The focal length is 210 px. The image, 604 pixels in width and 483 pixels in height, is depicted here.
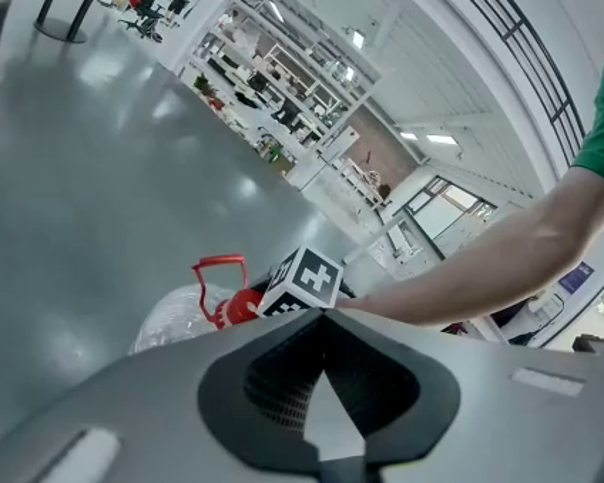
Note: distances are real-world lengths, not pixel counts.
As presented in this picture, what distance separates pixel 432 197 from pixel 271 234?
5970mm

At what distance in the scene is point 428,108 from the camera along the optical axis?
11.601 feet

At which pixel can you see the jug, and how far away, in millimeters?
(173, 324), 330 millimeters

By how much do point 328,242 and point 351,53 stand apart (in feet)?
7.294

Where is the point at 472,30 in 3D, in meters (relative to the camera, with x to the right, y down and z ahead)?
(1.694, -2.068, 1.117)

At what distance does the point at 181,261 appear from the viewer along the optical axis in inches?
35.00

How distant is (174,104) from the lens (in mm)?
1607

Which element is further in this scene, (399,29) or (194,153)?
(399,29)

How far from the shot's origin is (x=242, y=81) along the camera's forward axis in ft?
6.747

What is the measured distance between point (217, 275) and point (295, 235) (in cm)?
88.7

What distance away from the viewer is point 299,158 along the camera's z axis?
233.5 cm

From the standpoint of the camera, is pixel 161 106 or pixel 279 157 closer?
pixel 161 106

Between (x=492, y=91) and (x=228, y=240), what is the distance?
2833mm

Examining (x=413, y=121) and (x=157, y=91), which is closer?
(x=157, y=91)

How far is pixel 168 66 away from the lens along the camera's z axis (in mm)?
1846

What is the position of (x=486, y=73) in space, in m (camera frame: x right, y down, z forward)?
(1.889, -1.671, 1.312)

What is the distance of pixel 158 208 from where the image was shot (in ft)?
3.090

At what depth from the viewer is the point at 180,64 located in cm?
191.7
